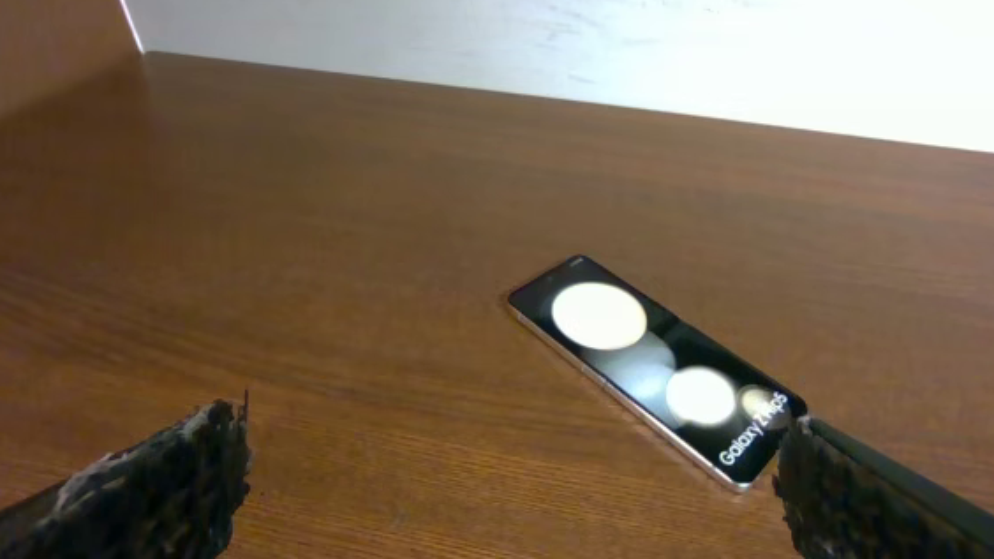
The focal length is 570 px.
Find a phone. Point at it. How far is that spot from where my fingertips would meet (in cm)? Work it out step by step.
Where the fingertips would meet: at (517, 445), depth ≈ 9.5 cm
Phone: at (721, 409), depth ≈ 29.6 cm
Ahead = object depth - fingertip depth = 29.6 - 9.5 = 20.1 cm
Right of the fingertips ≈ 10.4 cm
Down from the fingertips ≈ 5.3 cm
Distance = sqrt(ahead^2 + right^2 + down^2) = sqrt(20.1^2 + 10.4^2 + 5.3^2) = 23.2 cm
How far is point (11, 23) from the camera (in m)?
0.53
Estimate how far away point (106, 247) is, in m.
0.38
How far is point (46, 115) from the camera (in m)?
0.53
